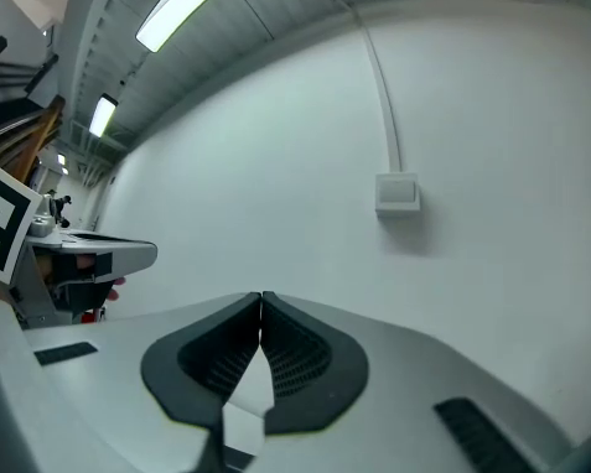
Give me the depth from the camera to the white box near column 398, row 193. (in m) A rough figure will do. It's roughly 0.35 meters from the lens.
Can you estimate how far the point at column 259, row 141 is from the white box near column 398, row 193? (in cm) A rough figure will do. They're about 52 centimeters apart.
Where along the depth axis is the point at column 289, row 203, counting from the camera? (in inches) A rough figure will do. 20 inches from the camera.
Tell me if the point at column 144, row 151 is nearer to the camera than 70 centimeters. No.
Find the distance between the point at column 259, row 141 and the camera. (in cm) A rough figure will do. The point at column 259, row 141 sits about 63 centimeters away.
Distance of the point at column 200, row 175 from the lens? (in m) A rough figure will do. I'd say 0.77 meters.
